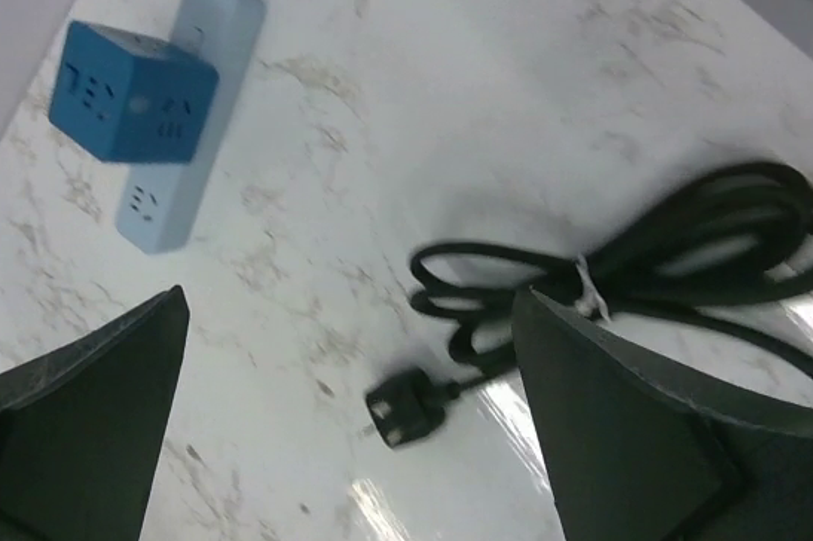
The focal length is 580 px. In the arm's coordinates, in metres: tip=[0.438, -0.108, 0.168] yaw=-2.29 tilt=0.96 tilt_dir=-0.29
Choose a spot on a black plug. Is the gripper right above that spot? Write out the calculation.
Black plug: at (406, 407)
Going straight down, the gripper lands at: (505, 262)
Error right in the image ≈ -0.047 m
Error up in the image ≈ -0.073 m
Image right, in the arm's axes = (cos(yaw), sin(yaw)) = (cos(-2.29), sin(-2.29)) = (-0.659, -0.752)
Image up, in the arm's axes = (-sin(yaw), cos(yaw)) = (0.752, -0.659)
Move = error right · image right + error up · image up = -0.047 · (-0.659, -0.752) + (-0.073) · (0.752, -0.659) = (-0.024, 0.083) m
Goal = tip + move = (0.438, -0.108) + (-0.024, 0.083) = (0.414, -0.025) m
Distance to move = √((-0.024)² + 0.083²) = 0.086 m
Lined up (within 0.02 m)? 0.086 ≥ 0.02, so no
